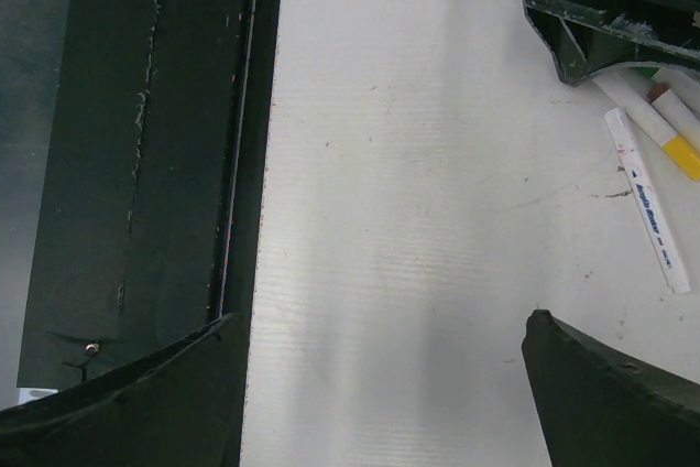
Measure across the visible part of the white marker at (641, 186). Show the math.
True size ≈ 12.4 cm
Edge pixels: (613, 110), (682, 292)
Size in pixels = sqrt((682 - 613)^2 + (292 - 110)^2) = 195 px
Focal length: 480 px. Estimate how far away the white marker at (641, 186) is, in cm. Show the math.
Distance from the camera = focal length * true size / size in pixels = 480 * 12.4 / 195 = 30.5 cm
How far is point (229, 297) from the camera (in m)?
0.319
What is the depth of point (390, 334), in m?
0.306
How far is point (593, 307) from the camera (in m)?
0.298
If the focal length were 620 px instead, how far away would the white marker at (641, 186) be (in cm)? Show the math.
Distance from the camera = focal length * true size / size in pixels = 620 * 12.4 / 195 = 39.4 cm
